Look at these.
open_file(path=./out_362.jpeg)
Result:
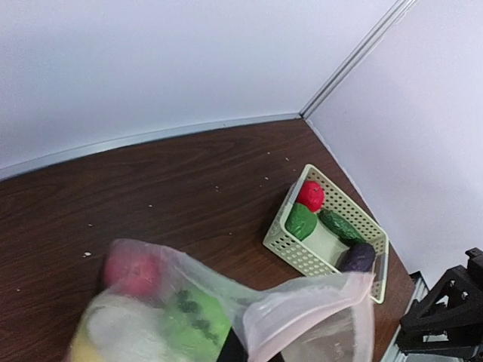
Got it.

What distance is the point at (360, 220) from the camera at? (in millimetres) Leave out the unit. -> 592
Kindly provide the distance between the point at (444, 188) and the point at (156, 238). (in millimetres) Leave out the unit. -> 768
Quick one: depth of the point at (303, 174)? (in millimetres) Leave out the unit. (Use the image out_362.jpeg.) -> 530
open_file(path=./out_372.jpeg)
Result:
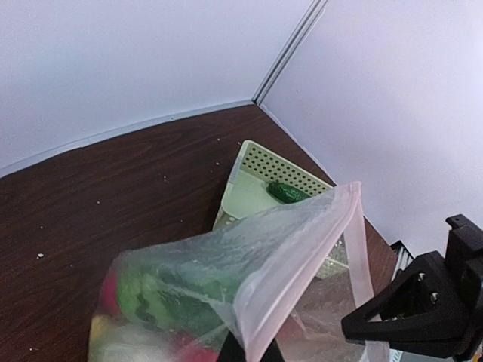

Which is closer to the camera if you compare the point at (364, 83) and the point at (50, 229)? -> point at (50, 229)
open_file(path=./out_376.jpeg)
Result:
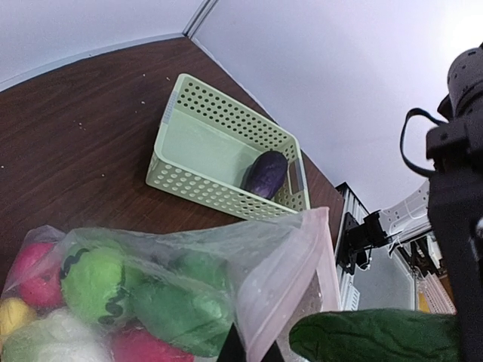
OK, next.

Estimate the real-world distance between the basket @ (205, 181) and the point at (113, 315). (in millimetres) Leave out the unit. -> 221
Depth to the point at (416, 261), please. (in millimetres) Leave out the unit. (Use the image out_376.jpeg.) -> 1115
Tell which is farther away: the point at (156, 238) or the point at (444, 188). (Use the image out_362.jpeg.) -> point at (444, 188)
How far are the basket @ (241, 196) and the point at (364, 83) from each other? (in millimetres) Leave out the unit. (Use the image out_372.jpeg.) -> 490
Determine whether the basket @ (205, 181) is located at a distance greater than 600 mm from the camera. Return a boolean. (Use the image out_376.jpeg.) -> false
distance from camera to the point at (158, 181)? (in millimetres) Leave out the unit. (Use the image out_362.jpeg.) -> 451
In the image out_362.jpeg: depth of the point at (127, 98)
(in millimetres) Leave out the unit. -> 395
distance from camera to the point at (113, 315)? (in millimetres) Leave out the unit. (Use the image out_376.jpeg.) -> 170
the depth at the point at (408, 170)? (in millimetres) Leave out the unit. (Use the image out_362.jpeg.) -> 674
